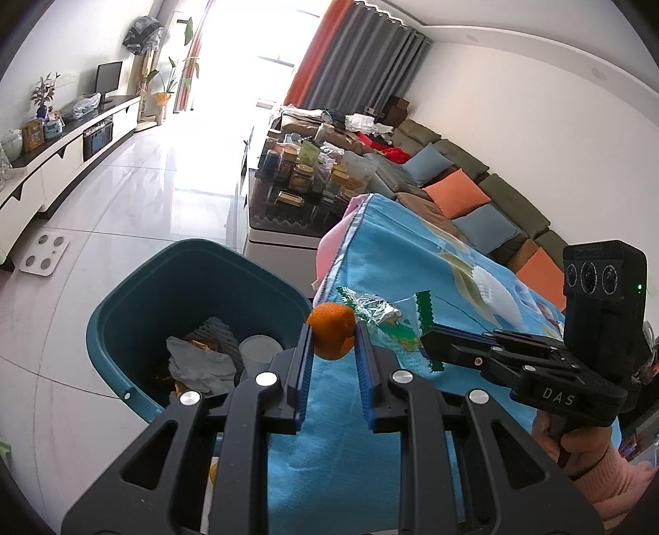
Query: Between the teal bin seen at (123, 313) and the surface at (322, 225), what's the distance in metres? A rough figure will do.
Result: 0.8 m
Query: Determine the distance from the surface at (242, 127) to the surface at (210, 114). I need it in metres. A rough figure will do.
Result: 0.6 m
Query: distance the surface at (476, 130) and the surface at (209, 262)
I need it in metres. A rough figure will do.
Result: 2.6 m
